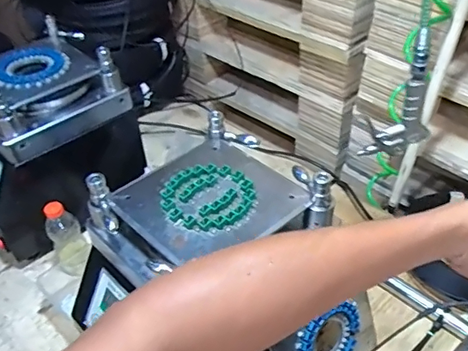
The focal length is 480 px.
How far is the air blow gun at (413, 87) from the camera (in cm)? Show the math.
Edges: (420, 27), (419, 142)
Physical span ≈ 14.9 cm
Span in pixels = √((420 - 419)² + (142 - 27)²) = 115 px
Distance from the camera = focal length × physical span / span in pixels = 480 × 14.9 / 115 = 62.2 cm
